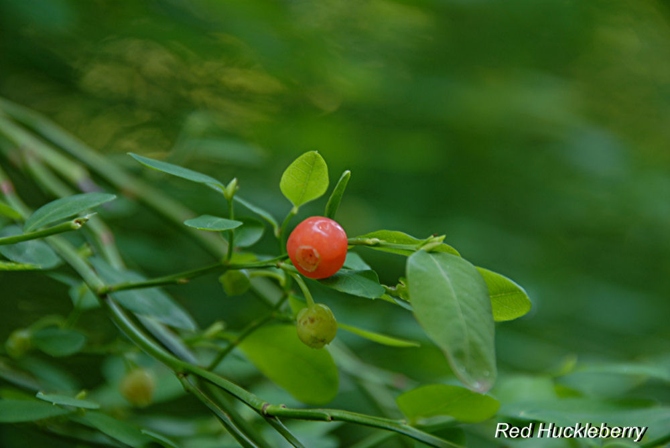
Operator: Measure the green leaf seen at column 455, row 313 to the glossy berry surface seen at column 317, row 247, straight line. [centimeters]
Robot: They're about 2.0 centimetres apart.
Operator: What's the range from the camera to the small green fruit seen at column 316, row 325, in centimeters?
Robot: Roughly 11.6 centimetres.
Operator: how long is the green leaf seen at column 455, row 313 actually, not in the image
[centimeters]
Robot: Around 1.8 centimetres long.
